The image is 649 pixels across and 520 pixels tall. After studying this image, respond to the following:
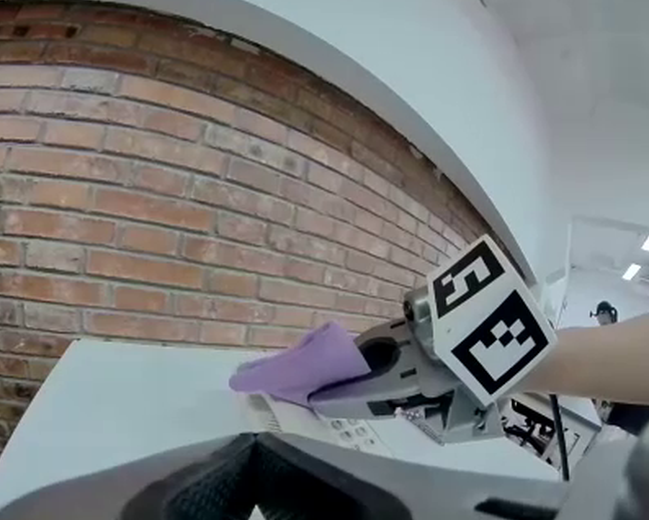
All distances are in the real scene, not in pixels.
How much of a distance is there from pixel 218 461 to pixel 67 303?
19.28 inches

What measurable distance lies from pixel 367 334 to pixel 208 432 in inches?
8.75

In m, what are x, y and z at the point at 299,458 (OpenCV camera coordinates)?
(-0.005, 0.067, 0.068)

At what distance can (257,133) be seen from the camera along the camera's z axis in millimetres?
522

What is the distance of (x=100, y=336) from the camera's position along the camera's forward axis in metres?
0.331

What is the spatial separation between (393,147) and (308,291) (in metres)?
0.535

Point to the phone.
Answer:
(365, 435)

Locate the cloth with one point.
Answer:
(295, 368)

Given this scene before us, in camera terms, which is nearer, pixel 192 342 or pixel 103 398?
pixel 103 398

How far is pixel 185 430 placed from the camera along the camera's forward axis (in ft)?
0.701

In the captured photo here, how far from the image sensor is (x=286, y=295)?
0.597 m

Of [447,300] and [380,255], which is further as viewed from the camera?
[380,255]

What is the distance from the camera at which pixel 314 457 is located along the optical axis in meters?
0.070

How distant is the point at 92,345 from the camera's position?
0.990 ft

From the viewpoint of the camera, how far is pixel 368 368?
0.681 ft

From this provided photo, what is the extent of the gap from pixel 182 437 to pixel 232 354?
0.967 feet

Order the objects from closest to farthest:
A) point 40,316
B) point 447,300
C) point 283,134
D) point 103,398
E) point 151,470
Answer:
point 151,470
point 447,300
point 103,398
point 40,316
point 283,134

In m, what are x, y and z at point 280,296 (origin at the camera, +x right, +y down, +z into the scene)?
(-0.104, 0.087, 0.587)

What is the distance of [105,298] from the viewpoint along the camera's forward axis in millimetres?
340
